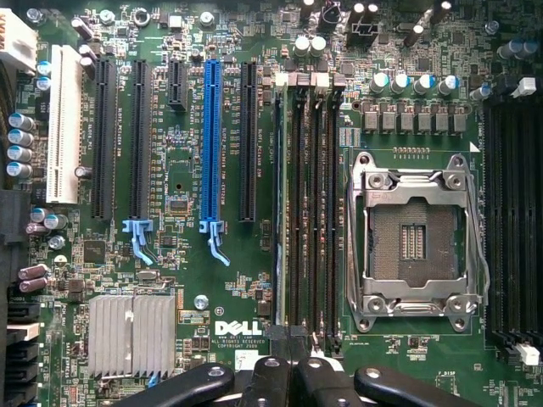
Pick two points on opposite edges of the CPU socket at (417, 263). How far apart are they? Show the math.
Actual size: about 8.4 cm
Opposite edges: (417, 170), (417, 315)
Size in the image = 315 - 170 = 145 px
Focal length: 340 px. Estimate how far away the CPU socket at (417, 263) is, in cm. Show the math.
Distance from the camera = focal length * actual size / size in the image = 340 * 8.4 / 145 = 19.7 cm
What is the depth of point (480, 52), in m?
0.20
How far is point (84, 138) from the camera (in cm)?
19.4
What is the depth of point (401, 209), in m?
0.19
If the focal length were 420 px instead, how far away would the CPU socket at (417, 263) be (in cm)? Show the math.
Distance from the camera = focal length * actual size / size in the image = 420 * 8.4 / 145 = 24.3 cm
